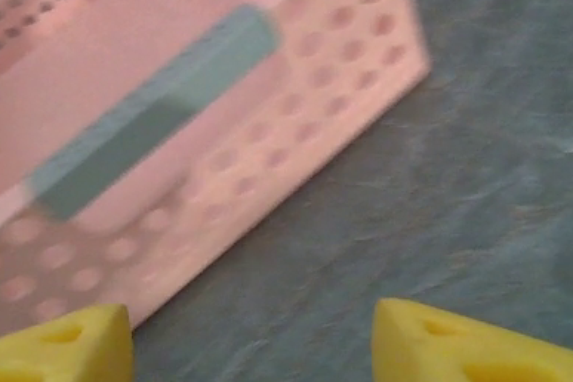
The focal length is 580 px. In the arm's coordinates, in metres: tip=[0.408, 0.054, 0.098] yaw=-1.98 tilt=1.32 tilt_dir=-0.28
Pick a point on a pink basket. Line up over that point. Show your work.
Pink basket: at (138, 55)
Spot straight below the gripper: below the picture
Error right in the picture: about -0.111 m
Error up in the picture: about 0.228 m
Picture right, in the arm's axes = (cos(yaw), sin(yaw)) = (cos(-1.98), sin(-1.98)) = (-0.398, -0.917)
Picture up, in the arm's axes = (-sin(yaw), cos(yaw)) = (0.917, -0.398)
Move = error right * picture right + error up * picture up = -0.111 * (-0.398, -0.917) + 0.228 * (0.917, -0.398) = (0.253, 0.011) m
Target = tip + move = (0.408, 0.054) + (0.253, 0.011) = (0.661, 0.065) m
Distance to move = sqrt(0.253^2 + 0.011^2) = 0.253 m
Lined up before the move (within 0.02 m)? 0.253 >= 0.02, so no
